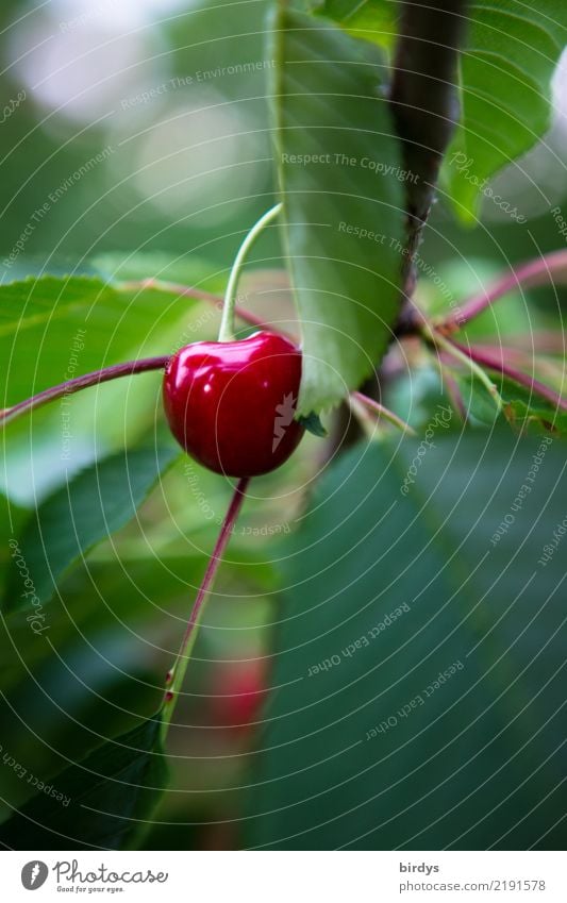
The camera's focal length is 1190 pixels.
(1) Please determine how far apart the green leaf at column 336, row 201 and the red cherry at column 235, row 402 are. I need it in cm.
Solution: Approximately 3.4 centimeters.
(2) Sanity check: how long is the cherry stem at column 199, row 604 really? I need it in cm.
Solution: 4.5 centimeters end to end.
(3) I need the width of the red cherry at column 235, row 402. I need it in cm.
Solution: roughly 2.1 centimeters
